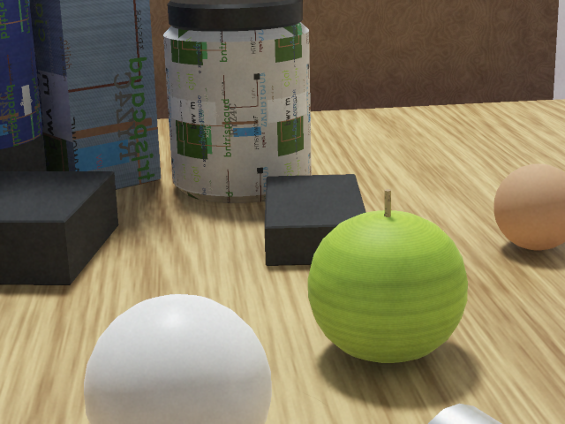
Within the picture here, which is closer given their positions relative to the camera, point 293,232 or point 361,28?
point 293,232

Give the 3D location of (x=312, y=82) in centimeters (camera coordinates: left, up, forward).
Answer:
(-2.9, 12.3, 92.5)

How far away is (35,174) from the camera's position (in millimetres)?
527

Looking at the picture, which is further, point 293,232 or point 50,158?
point 50,158

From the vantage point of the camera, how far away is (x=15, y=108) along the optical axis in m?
0.554

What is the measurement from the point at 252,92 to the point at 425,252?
0.230m

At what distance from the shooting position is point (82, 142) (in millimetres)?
588

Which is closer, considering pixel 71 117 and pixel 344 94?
pixel 71 117

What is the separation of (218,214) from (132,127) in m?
0.093

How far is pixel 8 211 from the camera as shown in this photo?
1.520 feet

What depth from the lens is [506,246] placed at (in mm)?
492

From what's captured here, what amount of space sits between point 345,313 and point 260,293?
9.8 cm

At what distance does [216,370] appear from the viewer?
0.273 meters

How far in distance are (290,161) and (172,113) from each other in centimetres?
7.5

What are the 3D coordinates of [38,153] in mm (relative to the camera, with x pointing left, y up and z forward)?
(145, 35, 579)

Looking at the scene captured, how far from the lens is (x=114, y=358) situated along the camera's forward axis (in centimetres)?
27.7

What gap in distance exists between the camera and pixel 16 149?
1.834ft

